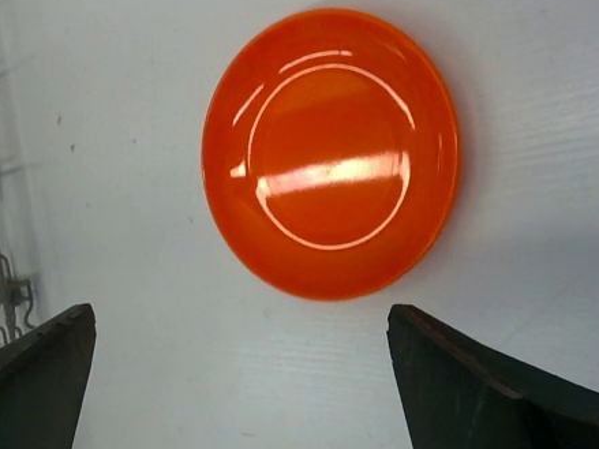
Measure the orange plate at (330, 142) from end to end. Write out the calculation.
True size ≈ 14.6 cm
Opposite edges: (330, 10), (330, 299)
Size in the image = 299 − 10 = 289 px
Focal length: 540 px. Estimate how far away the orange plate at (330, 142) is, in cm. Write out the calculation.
Distance = focal length × true size / size in the image = 540 × 14.6 / 289 = 27.3 cm
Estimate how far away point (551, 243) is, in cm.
23.3
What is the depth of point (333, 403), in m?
0.31
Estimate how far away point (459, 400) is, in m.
0.10
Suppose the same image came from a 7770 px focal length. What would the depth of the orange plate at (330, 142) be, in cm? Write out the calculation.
Distance = focal length × true size / size in the image = 7770 × 14.6 / 289 = 392.5 cm
